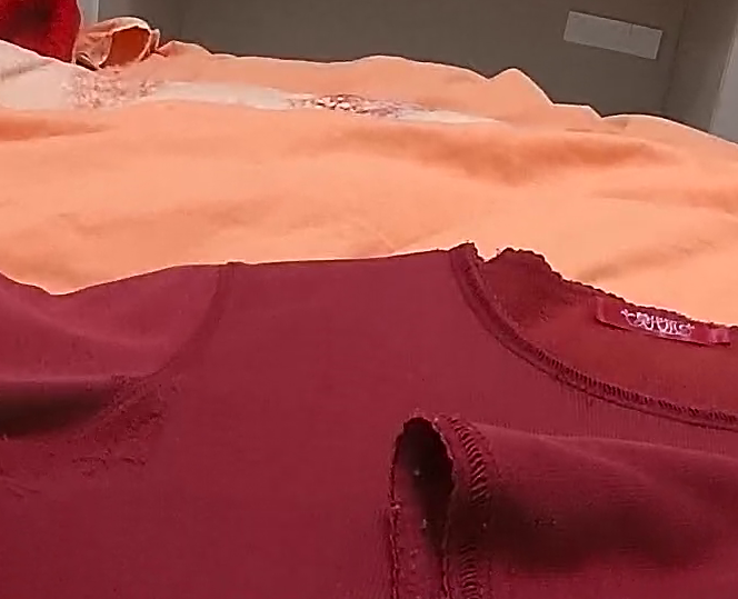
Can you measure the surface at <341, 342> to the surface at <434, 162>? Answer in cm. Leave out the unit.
22.0
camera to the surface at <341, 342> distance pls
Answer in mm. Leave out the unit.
290
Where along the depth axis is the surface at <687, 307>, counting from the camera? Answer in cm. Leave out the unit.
34.5
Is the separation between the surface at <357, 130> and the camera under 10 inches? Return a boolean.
false
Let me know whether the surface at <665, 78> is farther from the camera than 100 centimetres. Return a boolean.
true
